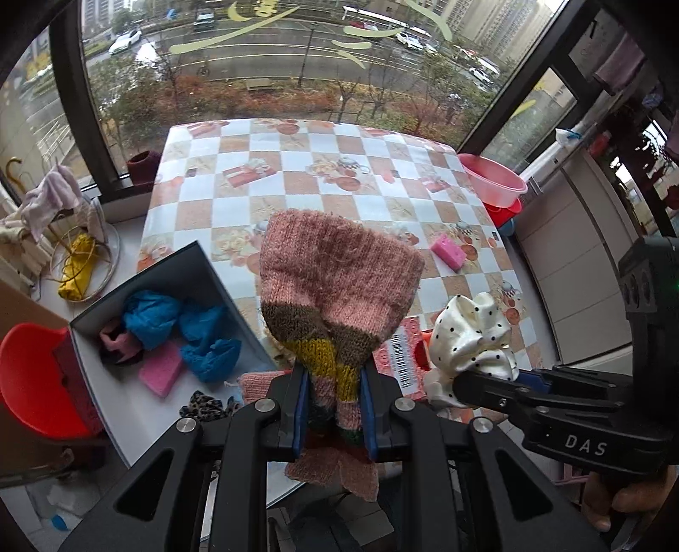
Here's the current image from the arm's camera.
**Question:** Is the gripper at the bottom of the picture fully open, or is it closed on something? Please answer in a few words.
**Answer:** Closed on a knitted item.

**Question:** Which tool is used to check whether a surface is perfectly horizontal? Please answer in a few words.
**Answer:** A spirit level.

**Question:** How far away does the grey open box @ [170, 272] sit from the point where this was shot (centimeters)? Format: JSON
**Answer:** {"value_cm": 27.5}

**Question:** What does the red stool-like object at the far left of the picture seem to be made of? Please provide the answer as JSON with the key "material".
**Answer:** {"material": "plastic"}

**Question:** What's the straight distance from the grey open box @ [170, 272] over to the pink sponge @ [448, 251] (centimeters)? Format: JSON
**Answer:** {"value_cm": 46.5}

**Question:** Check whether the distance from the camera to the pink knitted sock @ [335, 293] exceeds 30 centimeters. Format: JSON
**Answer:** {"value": false}

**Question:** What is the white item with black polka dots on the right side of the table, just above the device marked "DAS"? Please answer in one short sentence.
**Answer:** It appears to be a fabric scrunchie.

